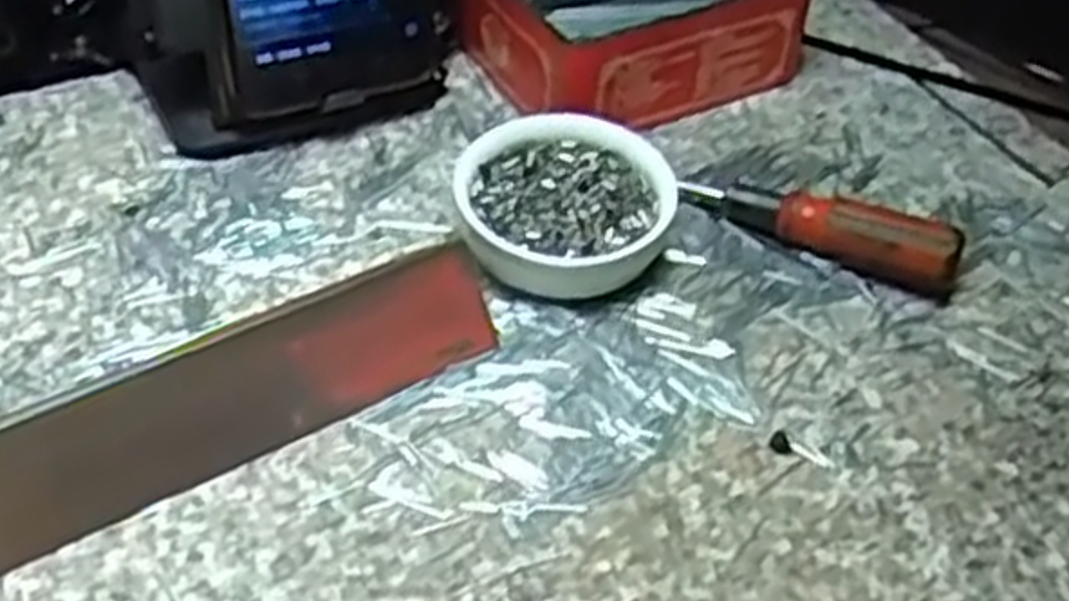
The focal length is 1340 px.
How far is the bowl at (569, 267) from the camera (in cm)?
44.8
